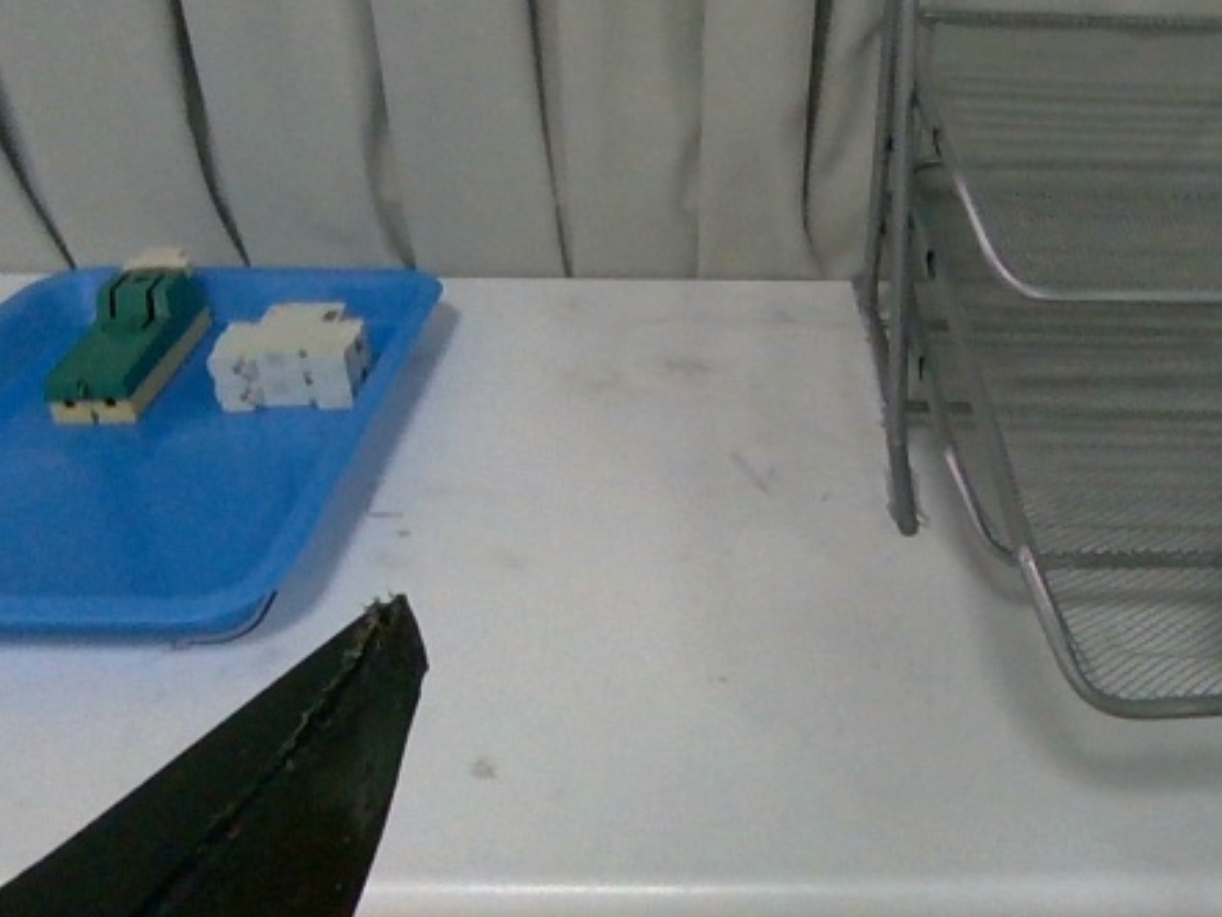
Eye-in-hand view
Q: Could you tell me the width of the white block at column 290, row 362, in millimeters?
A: about 83 millimeters
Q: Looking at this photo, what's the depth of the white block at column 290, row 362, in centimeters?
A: about 59.5 centimeters
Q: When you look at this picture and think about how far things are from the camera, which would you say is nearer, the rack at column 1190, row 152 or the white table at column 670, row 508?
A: the white table
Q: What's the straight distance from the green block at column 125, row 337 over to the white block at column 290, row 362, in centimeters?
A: about 11.6 centimeters
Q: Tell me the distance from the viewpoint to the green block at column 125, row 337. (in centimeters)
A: about 62.9 centimeters
